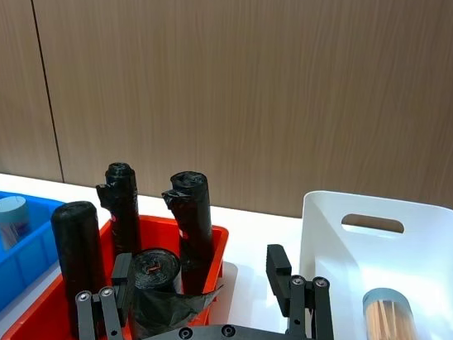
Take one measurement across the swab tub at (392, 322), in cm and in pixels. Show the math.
Real span ≈ 4.8 cm
Opposite edges: (366, 325), (413, 319)
Span in the image = √((413 − 366)² + (325 − 319)²) = 47 px
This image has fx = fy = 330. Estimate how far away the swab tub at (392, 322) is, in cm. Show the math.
Distance = focal length × real span ÷ span in the image = 330 × 4.8 ÷ 47 = 33.7 cm
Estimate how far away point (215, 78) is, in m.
0.568
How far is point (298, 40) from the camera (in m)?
0.506
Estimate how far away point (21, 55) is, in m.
0.664
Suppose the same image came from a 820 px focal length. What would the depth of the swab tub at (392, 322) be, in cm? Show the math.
Distance = focal length × real span ÷ span in the image = 820 × 4.8 ÷ 47 = 83.7 cm
